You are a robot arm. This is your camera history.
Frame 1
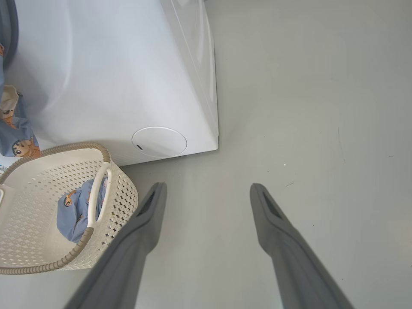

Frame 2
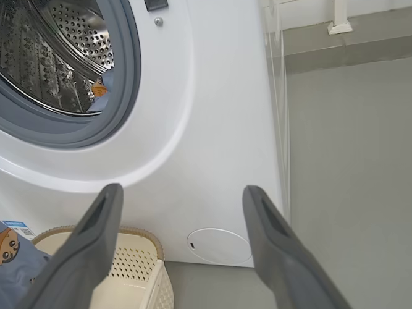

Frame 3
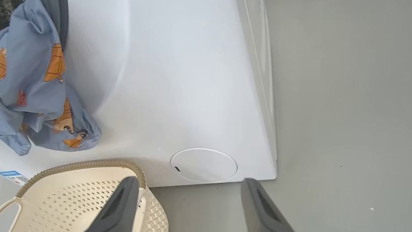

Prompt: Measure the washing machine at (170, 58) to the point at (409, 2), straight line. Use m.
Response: 0.617 metres.

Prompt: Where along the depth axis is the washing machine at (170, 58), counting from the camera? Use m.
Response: 0.255 metres.

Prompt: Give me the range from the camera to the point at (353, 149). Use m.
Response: 0.429 metres.

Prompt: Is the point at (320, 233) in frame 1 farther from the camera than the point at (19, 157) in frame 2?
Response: No.

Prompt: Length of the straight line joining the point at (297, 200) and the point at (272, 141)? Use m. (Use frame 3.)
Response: 0.110 metres.

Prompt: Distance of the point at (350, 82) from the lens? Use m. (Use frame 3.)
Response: 0.517 metres.

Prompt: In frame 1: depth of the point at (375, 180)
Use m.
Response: 0.344 metres.

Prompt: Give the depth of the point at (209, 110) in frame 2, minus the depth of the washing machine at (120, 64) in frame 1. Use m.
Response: 0.068 metres.

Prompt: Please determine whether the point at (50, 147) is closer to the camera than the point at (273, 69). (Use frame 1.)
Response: Yes.

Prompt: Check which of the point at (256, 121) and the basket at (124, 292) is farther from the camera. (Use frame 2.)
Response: The basket at (124, 292).

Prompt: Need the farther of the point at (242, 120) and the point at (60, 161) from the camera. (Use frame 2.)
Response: The point at (60, 161).

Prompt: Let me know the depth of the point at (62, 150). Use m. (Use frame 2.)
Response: 0.450 metres.

